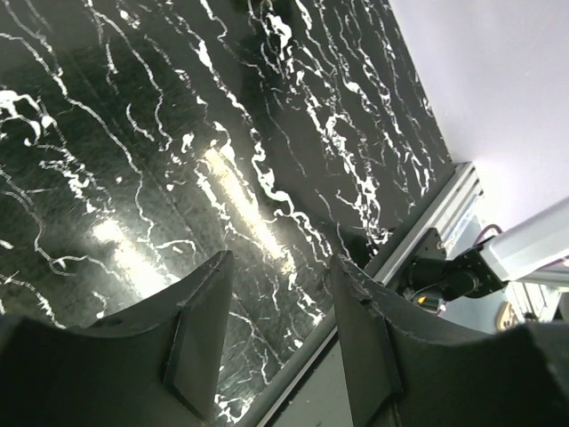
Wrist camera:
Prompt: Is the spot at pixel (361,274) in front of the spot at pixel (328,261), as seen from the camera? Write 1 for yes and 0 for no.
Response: 1

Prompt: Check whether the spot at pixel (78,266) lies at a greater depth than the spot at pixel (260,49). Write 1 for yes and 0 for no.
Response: 0

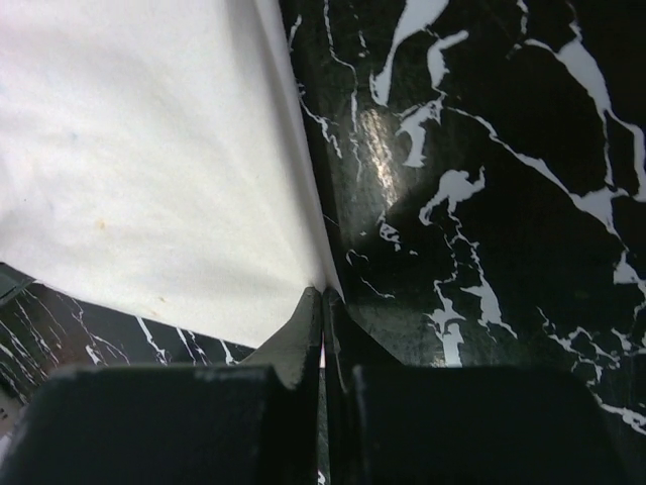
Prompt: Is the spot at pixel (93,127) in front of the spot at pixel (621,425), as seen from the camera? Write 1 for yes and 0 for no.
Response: 0

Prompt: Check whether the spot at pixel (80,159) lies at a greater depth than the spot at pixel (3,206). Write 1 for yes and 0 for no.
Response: 0

